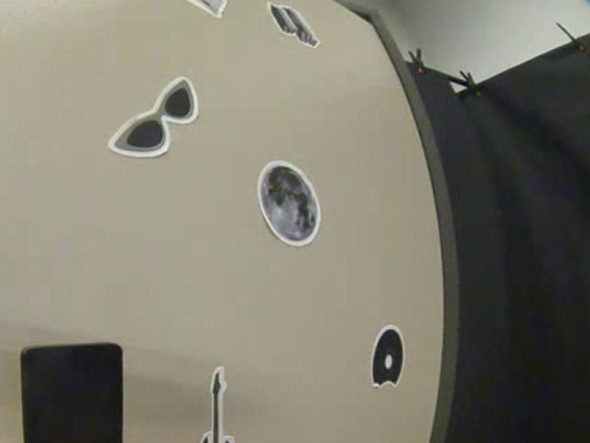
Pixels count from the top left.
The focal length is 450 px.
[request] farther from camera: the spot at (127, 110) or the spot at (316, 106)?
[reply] the spot at (316, 106)
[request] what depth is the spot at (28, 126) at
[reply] 0.131 m
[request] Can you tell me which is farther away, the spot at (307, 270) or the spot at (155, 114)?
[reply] the spot at (307, 270)
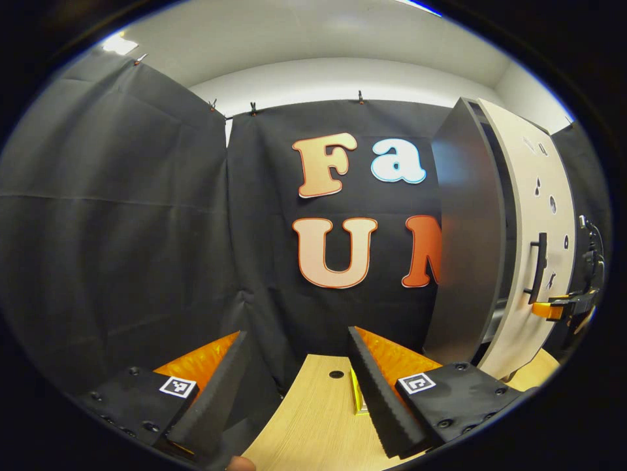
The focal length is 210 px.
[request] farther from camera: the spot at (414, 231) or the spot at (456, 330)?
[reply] the spot at (414, 231)
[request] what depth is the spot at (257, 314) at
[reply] 0.873 m
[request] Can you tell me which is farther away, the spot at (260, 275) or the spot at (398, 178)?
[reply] the spot at (260, 275)
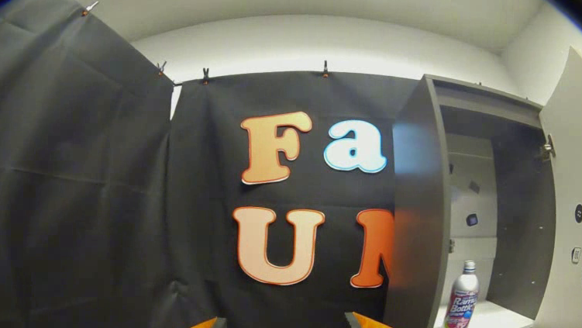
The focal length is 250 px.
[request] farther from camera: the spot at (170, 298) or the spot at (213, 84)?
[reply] the spot at (213, 84)
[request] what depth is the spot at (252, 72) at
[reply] 1.183 m
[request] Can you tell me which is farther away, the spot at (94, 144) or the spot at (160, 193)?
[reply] the spot at (160, 193)
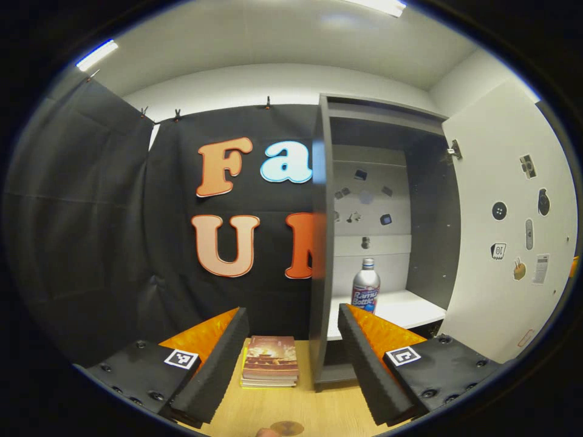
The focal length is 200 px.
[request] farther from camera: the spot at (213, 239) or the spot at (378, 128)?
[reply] the spot at (213, 239)
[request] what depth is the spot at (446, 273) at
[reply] 0.419 m
